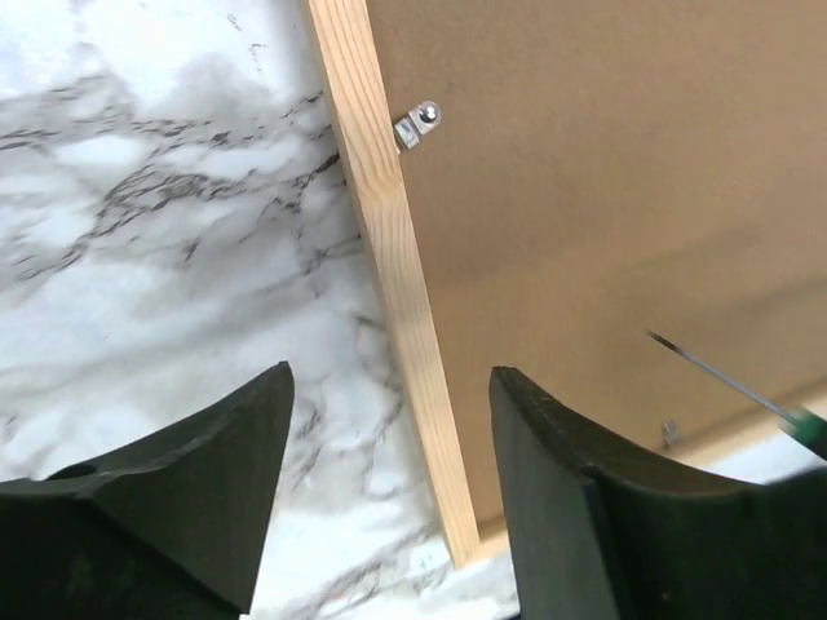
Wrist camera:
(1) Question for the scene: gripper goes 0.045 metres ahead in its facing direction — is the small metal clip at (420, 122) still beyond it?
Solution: yes
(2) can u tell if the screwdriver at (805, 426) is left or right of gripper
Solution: right
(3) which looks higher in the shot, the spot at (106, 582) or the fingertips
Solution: the fingertips
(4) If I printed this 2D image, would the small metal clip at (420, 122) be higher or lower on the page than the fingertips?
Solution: higher
